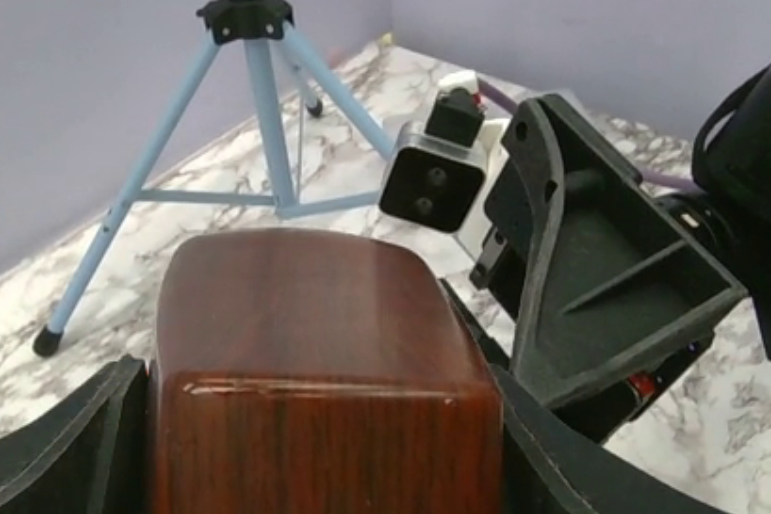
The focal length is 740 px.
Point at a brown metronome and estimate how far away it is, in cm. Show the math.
Location: (323, 467)
Edge pixels: (148, 476), (501, 485)
Apparent size = √((501 - 148)² + (485 - 476)²) = 353 px
True size ≈ 5.1 cm
Distance = focal length × true size / apparent size = 740 × 5.1 / 353 = 10.7 cm
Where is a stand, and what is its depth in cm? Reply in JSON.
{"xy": [247, 16], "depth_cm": 52.1}
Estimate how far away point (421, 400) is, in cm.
10.8
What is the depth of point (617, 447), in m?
0.517
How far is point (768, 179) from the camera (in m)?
0.278
